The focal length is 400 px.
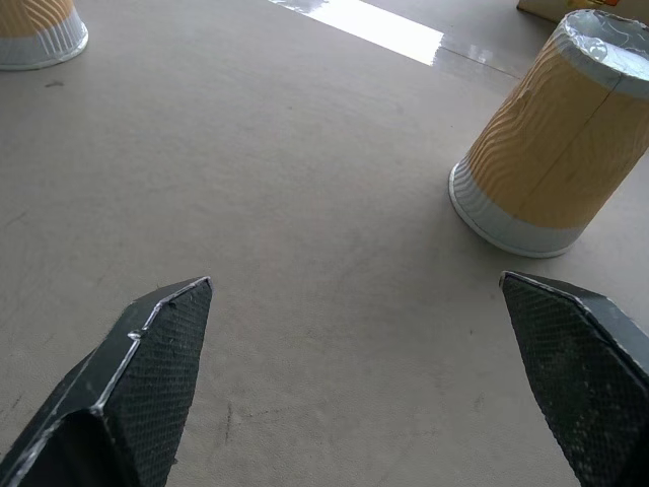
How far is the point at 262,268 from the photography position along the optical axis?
0.166m

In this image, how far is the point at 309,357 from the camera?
146mm

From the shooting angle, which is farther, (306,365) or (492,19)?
(492,19)

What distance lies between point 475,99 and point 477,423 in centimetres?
20.8

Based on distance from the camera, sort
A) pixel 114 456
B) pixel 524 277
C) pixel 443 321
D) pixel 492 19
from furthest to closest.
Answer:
1. pixel 492 19
2. pixel 443 321
3. pixel 524 277
4. pixel 114 456

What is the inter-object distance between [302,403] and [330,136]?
144 millimetres

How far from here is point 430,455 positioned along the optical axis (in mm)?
131

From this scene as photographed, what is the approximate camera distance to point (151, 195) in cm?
18.2

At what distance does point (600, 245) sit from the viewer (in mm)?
196

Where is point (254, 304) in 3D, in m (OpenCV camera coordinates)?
(-0.025, 0.024, 0.156)

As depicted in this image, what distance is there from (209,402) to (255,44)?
236mm

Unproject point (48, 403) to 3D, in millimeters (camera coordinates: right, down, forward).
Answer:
(-39, 23, 57)

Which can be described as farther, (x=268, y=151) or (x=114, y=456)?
(x=268, y=151)

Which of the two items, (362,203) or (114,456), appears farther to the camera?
(362,203)

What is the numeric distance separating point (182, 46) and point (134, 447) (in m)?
0.261

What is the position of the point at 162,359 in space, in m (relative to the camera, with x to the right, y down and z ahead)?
(-0.028, 0.021, 0.072)

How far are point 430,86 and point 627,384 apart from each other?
9.59 inches

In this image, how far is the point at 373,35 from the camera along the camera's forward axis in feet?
0.989

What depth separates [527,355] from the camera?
0.291 ft

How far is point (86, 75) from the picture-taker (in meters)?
0.228

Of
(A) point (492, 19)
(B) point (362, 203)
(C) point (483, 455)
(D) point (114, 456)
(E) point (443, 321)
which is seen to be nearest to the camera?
(D) point (114, 456)

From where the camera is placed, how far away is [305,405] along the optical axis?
13.6 centimetres

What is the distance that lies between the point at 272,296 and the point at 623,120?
0.149m
